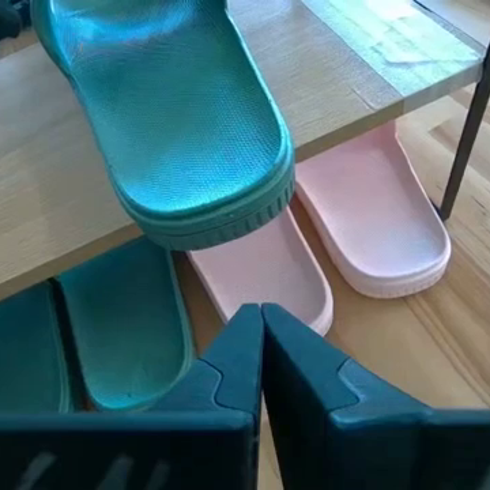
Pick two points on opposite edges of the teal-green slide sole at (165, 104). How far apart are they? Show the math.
Actual span ~ 8.4 cm
Edges: (96, 139), (252, 61)
Span in pixels = sqrt((252 - 96)**2 + (139 - 61)**2) = 174 px
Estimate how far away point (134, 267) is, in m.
0.35
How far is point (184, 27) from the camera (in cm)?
24.5
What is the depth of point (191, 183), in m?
0.18
